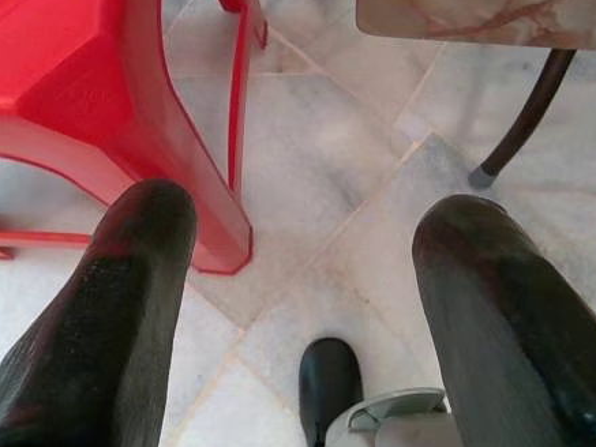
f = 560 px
distance from camera to point (546, 277)? 7.4 cm
distance from camera to point (532, 30)? 43.8 cm
distance from camera to point (371, 361)? 65.1 cm
distance from camera to point (60, 134)? 24.8 cm
distance from camera to point (368, 284)? 66.4 cm
